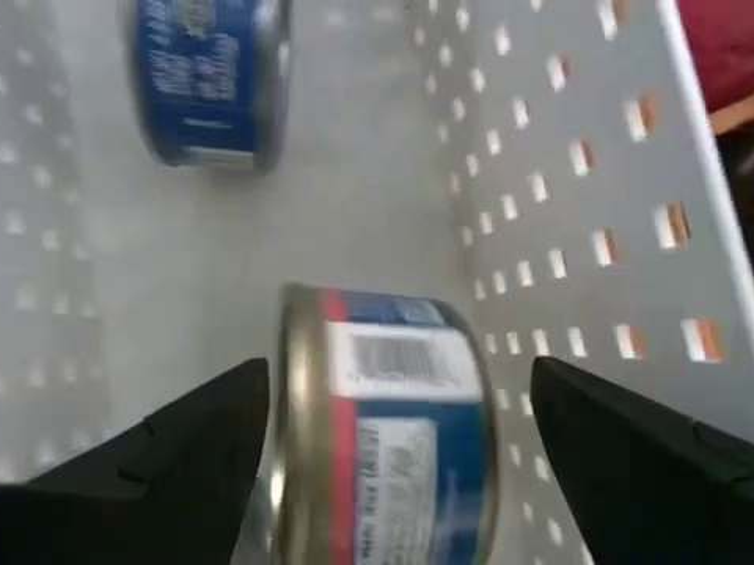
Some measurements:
For the fingers to point straight at the can at (x=382, y=463), how much horizontal and vertical travel is needed? A rough figure will do. Answer in a sentence. It needs 1 cm to the left and 1 cm down.
